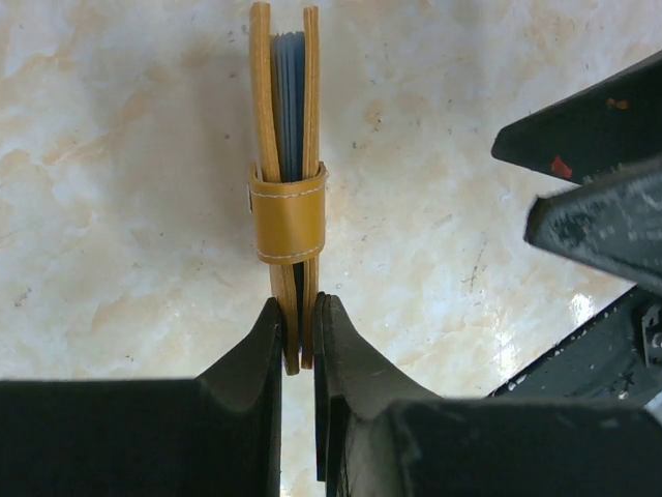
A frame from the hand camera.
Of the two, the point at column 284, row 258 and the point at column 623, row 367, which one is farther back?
point at column 623, row 367
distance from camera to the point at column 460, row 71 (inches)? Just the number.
10
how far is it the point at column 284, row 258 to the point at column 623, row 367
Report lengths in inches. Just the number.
15
